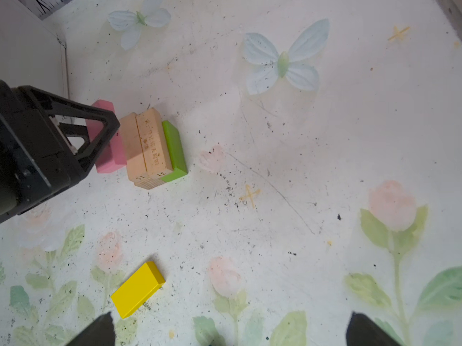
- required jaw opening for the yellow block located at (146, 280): 3 cm
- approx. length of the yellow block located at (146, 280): 6 cm
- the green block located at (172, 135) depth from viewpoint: 29 cm
